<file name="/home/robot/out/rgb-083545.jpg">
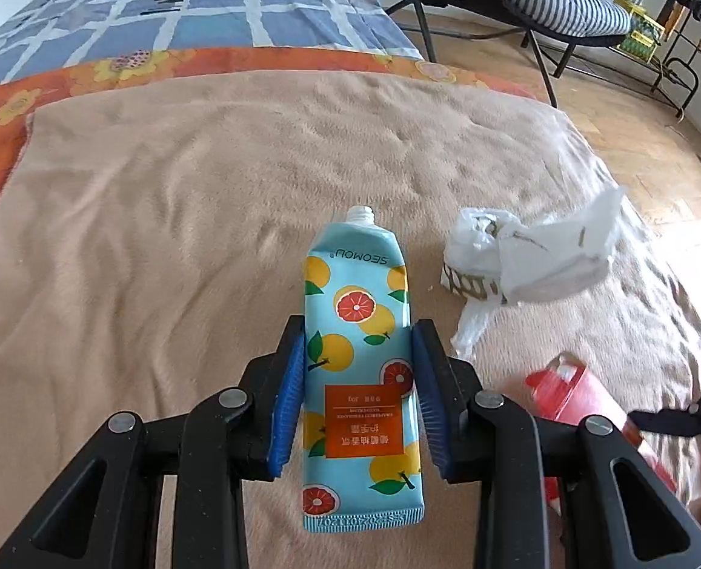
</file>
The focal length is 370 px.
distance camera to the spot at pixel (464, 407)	7.9 cm
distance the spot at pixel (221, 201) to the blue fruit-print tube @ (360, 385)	17.4 cm
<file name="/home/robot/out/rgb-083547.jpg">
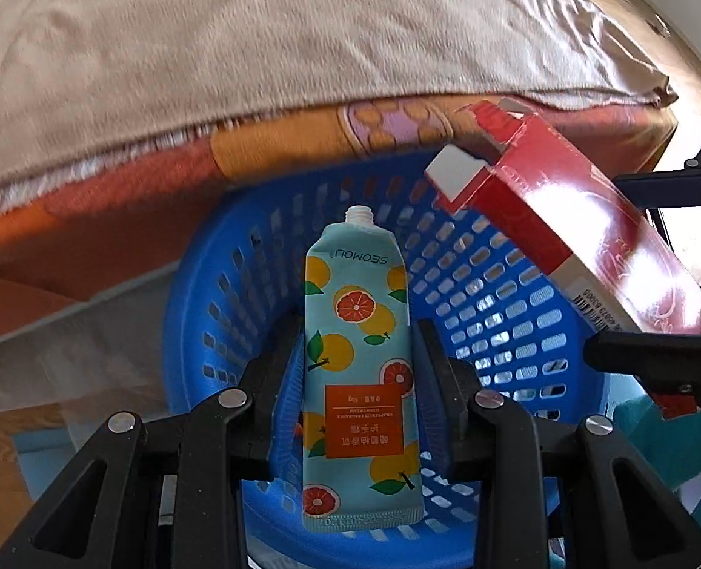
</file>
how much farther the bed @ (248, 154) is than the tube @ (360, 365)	2.2 cm
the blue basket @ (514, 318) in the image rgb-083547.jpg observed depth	27.7 cm
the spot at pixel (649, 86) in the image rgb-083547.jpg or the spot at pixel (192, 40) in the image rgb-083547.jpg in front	the spot at pixel (192, 40) in the image rgb-083547.jpg
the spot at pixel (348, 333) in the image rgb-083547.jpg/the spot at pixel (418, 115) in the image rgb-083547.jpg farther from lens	the spot at pixel (418, 115) in the image rgb-083547.jpg
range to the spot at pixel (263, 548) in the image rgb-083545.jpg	14.3 cm
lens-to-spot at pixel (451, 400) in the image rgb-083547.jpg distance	8.2 cm
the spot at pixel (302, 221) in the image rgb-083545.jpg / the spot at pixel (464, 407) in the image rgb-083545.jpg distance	18.3 cm
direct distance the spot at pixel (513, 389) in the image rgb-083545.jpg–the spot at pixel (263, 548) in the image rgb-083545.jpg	16.6 cm
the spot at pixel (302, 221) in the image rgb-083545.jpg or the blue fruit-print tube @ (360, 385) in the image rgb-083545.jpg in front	the blue fruit-print tube @ (360, 385) in the image rgb-083545.jpg
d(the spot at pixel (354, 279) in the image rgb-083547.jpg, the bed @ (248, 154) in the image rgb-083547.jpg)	6.3 cm
